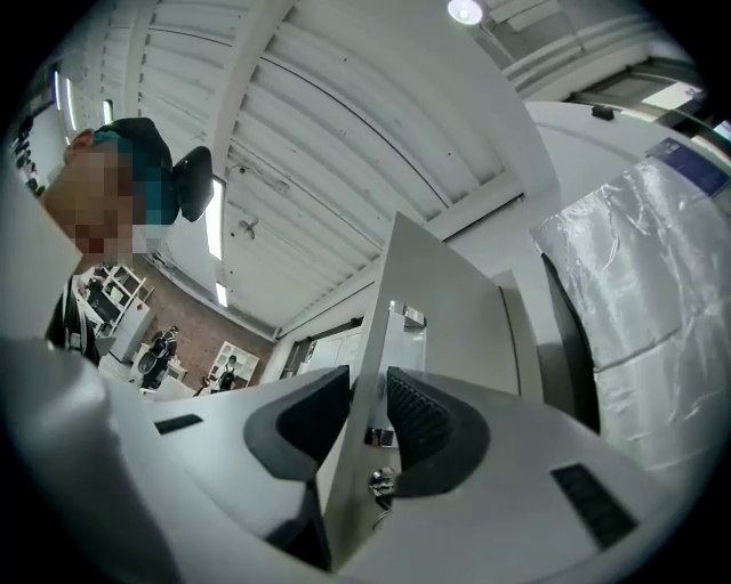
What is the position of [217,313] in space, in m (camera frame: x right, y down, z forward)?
(-4.123, 0.724, 3.783)

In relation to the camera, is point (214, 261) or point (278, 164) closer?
point (278, 164)

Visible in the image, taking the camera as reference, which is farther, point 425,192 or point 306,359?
point 306,359

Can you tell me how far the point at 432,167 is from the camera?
1.008m

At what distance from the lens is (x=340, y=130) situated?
918mm

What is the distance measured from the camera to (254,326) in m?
4.259

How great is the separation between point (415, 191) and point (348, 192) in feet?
1.715

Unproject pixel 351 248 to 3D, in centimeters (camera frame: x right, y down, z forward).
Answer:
(-18.5, -40.2, 176.3)

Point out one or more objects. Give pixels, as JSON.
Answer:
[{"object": "door", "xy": [446, 308]}]

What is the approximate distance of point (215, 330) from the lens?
11.774 feet

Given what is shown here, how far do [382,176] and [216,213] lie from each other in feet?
4.820

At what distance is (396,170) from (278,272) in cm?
212.2

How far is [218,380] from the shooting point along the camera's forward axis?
2878 mm

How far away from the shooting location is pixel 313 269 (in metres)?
2.182

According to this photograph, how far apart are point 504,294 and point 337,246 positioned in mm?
1680

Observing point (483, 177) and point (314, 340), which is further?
point (314, 340)

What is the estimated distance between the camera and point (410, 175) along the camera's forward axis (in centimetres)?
108.7

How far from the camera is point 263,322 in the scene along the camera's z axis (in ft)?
15.071
